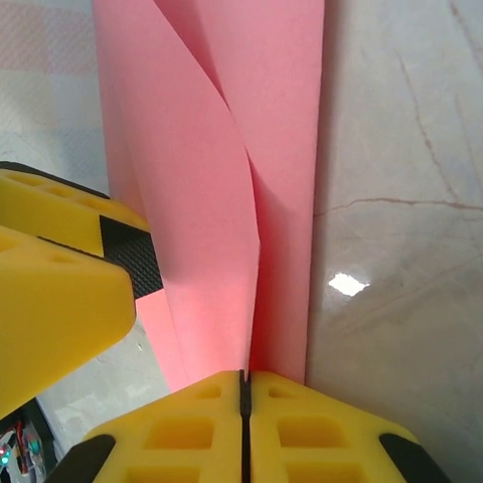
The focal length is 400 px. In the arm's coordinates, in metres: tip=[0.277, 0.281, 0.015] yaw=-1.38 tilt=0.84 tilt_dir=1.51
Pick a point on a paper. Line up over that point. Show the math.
Paper: at (255, 50)
Spot straight below the gripper: (265, 380)
Error right in the picture ~ 0.001 m
Error up in the picture ~ 0.074 m
Picture right, in the arm's axes = (cos(yaw), sin(yaw)) = (cos(-1.38), sin(-1.38)) = (0.190, -0.982)
Picture up, in the arm's axes = (-sin(yaw), cos(yaw)) = (0.982, 0.190)
Move = error right * picture right + error up * picture up = 0.001 * (0.190, -0.982) + 0.074 * (0.982, 0.190) = (0.073, 0.013) m
Goal = tip + move = (0.277, 0.281) + (0.073, 0.013) = (0.350, 0.294) m
Distance to move = sqrt(0.073**2 + 0.013**2) = 0.074 m
Lined up before the move (within 0.02 m)? 0.074 >= 0.02, so no
